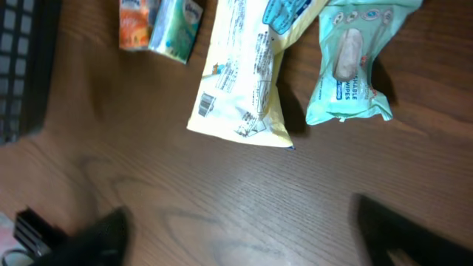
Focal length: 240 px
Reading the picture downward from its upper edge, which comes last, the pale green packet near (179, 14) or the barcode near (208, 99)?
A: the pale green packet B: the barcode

B: the barcode

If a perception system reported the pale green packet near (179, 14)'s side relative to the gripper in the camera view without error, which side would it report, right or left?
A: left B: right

A: left

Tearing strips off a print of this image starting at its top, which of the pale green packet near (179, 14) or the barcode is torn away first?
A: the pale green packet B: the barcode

A: the pale green packet

